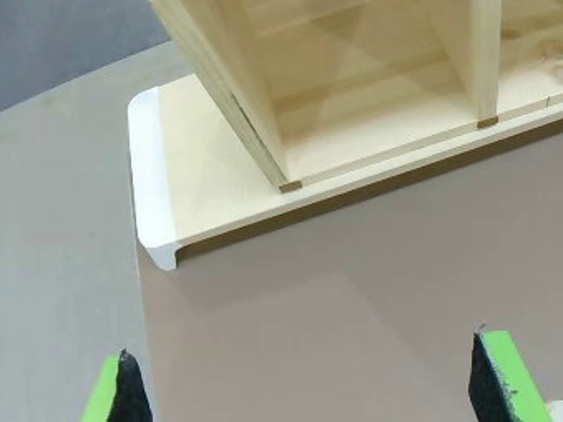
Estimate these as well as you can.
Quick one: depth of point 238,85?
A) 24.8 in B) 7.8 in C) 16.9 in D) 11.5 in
C)
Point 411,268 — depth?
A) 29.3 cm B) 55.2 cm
B)
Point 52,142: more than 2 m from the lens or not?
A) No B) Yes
A)
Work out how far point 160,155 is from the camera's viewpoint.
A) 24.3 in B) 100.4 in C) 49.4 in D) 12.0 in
A)
